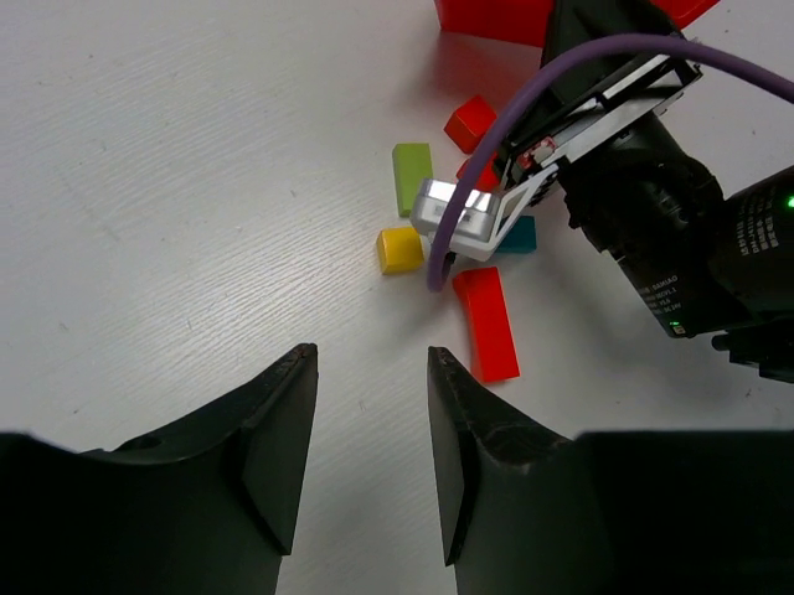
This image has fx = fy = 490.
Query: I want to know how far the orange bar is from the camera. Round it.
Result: 32 cm.
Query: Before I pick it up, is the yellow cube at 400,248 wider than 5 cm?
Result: No.
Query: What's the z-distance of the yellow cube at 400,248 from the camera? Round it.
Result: 32 cm.
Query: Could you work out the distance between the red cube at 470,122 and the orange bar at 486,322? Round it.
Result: 14 cm.
